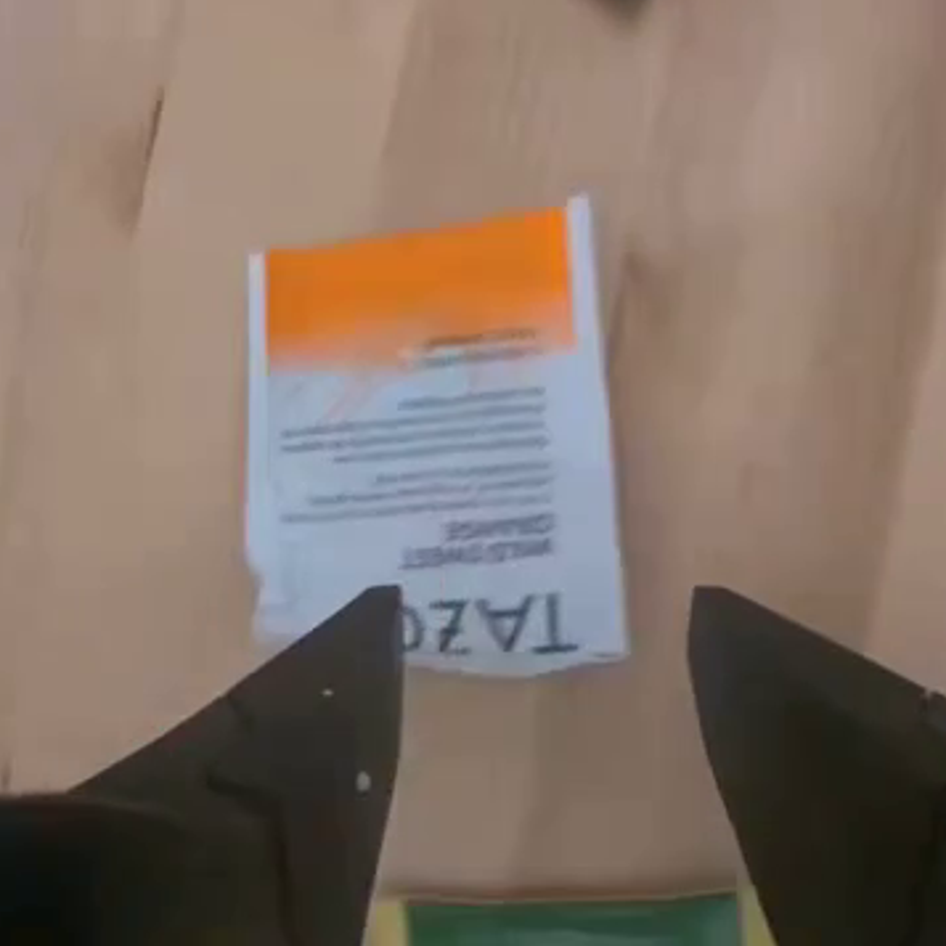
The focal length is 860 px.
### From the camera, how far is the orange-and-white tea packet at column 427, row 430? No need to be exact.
The camera is 15 centimetres from the orange-and-white tea packet at column 427, row 430.

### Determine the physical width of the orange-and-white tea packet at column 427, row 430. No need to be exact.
About 6 centimetres.

